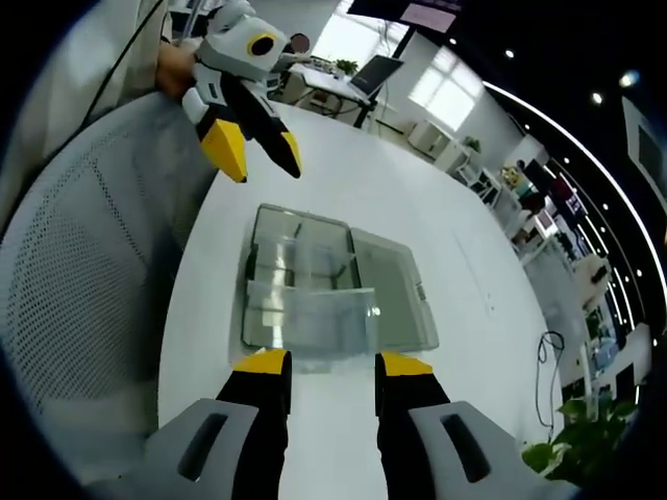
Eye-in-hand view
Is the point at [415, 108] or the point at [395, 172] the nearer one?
point at [395, 172]
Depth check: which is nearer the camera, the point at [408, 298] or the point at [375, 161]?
point at [408, 298]
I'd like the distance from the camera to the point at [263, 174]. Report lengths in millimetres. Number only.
352
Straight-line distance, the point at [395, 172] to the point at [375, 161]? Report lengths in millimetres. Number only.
69
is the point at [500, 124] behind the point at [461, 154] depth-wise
yep
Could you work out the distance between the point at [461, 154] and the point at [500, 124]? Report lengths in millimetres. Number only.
2830
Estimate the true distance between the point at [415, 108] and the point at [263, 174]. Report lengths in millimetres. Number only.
5039
